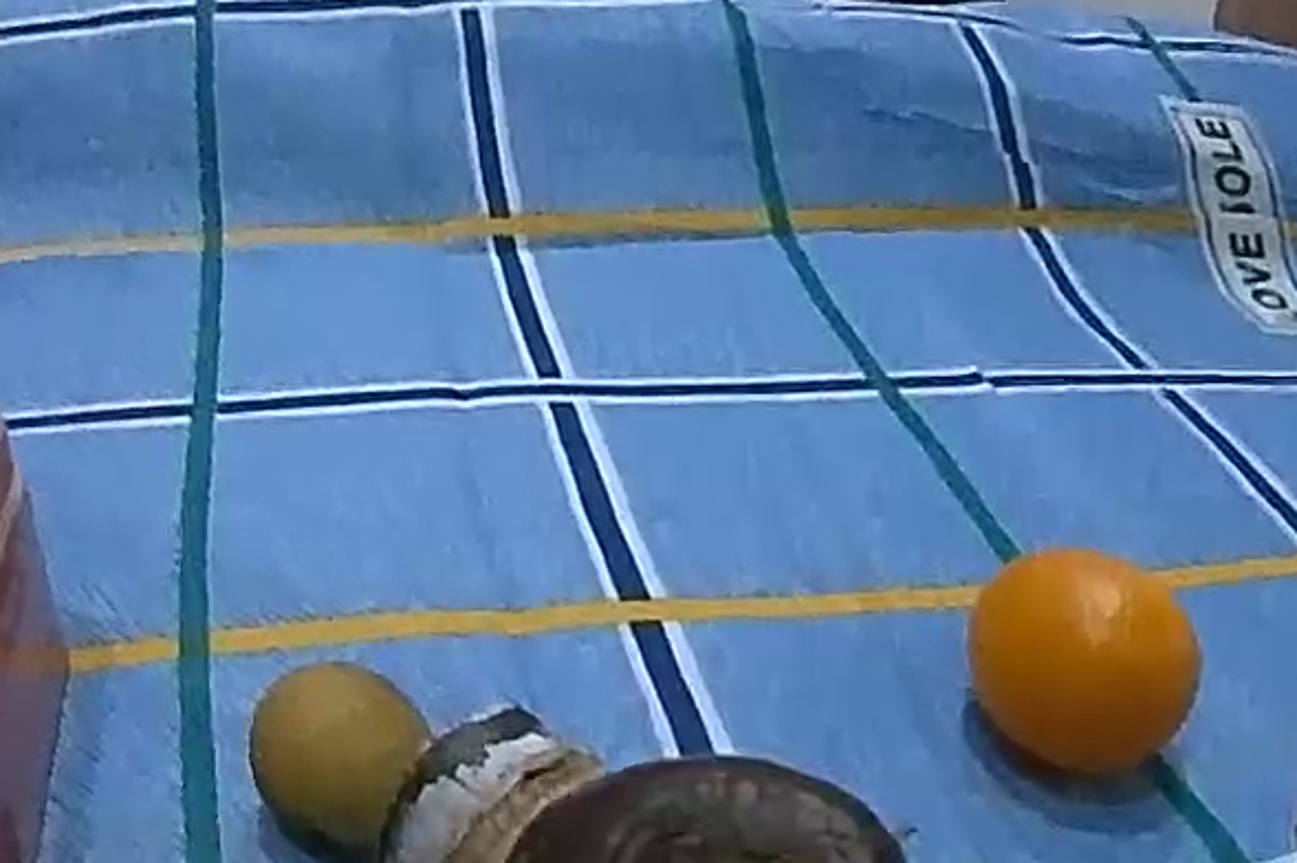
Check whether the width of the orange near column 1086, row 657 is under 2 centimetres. no
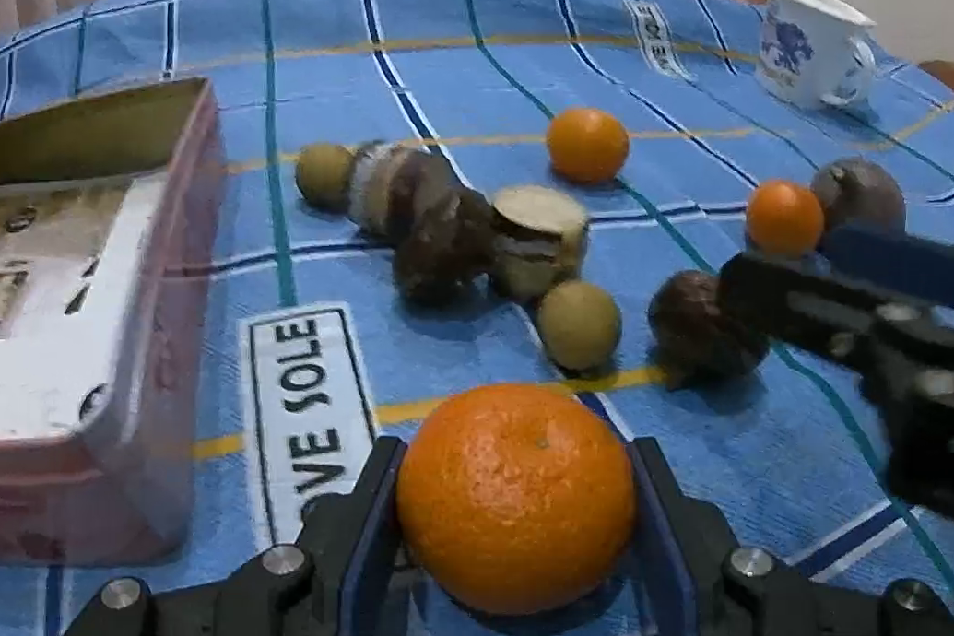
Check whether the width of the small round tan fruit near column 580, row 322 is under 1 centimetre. no
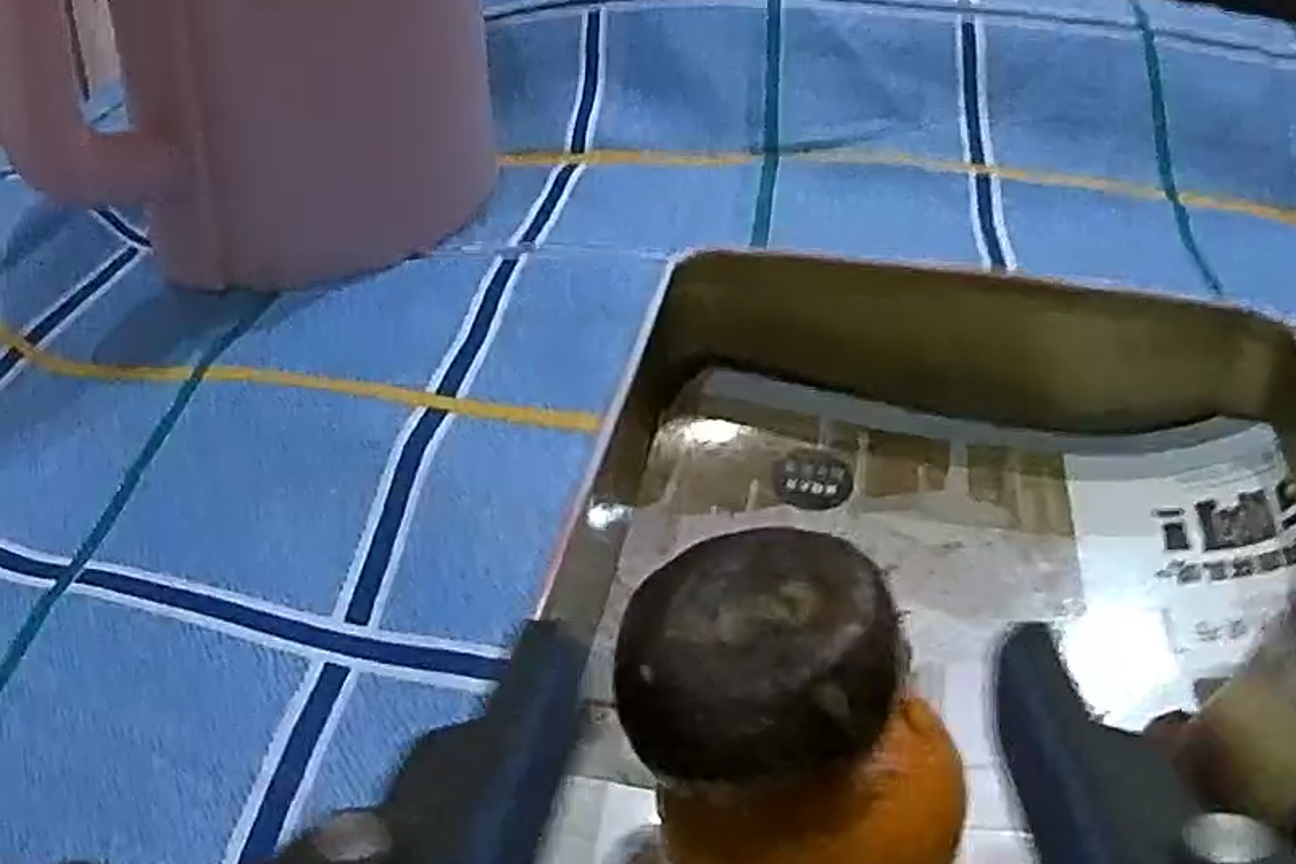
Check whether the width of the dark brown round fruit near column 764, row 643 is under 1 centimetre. no
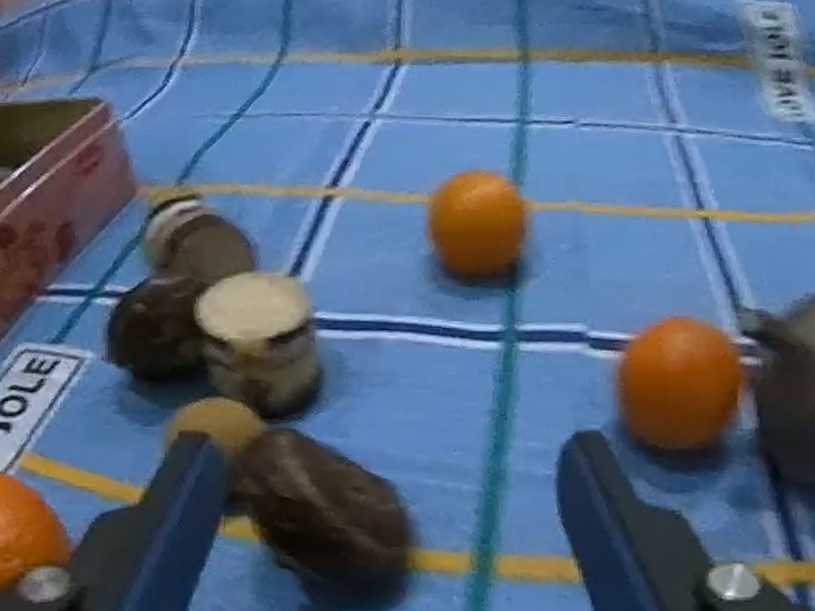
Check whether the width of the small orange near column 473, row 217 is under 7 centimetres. yes
